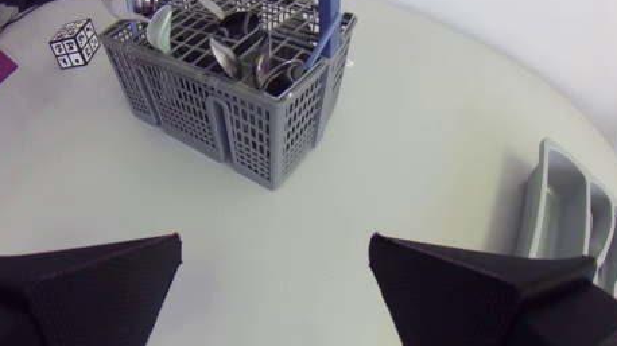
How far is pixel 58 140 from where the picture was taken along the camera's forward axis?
0.30 metres

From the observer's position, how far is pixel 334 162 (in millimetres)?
315

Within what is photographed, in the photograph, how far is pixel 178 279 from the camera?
233mm

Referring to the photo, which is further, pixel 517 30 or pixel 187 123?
pixel 517 30

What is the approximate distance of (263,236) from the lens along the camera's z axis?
26.4 cm

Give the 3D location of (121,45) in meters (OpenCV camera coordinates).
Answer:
(-0.167, -0.117, 0.223)

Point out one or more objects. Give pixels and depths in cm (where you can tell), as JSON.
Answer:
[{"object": "tray", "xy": [582, 228]}, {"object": "basket", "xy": [237, 72], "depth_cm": 19.7}]

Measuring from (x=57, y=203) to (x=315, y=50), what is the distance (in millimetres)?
308

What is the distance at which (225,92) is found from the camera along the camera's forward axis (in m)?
0.21

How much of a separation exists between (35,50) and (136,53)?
0.49 m

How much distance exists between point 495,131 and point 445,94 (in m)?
0.09

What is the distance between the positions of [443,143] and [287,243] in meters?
0.22

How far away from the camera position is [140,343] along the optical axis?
0.07 meters

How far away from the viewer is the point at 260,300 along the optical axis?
23.2 cm

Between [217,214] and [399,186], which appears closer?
[217,214]

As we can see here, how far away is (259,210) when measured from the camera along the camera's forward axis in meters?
0.28

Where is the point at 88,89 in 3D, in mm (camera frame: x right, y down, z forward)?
(-318, -121, 350)

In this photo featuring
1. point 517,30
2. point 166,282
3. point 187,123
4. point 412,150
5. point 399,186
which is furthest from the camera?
point 517,30
